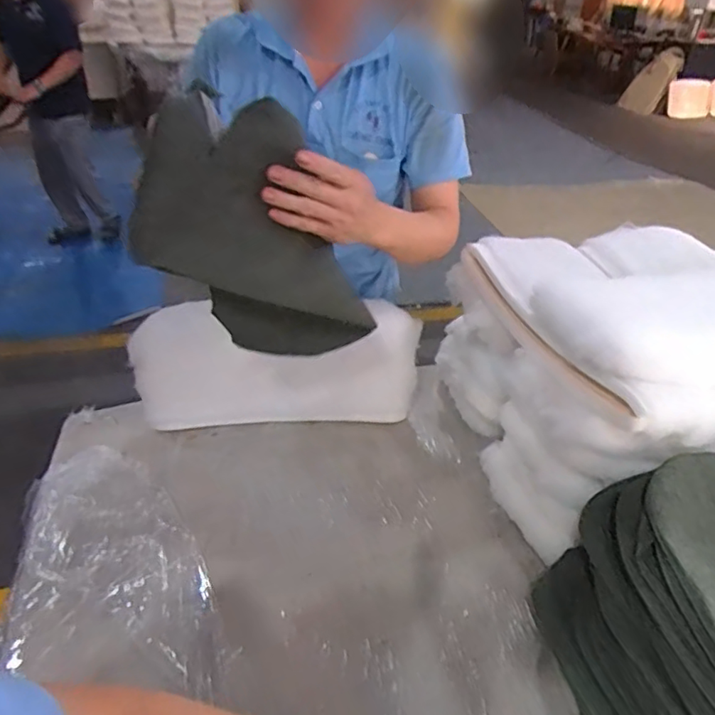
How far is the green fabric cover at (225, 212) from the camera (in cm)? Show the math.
Endpoints: (264, 98), (264, 354)
True size ≈ 30.3 cm
Size in pixels = 354 − 98 = 256 px
Focal length ≈ 570 px
Depth = focal length × true size / size in pixels = 570 × 30.3 / 256 = 67.5 cm
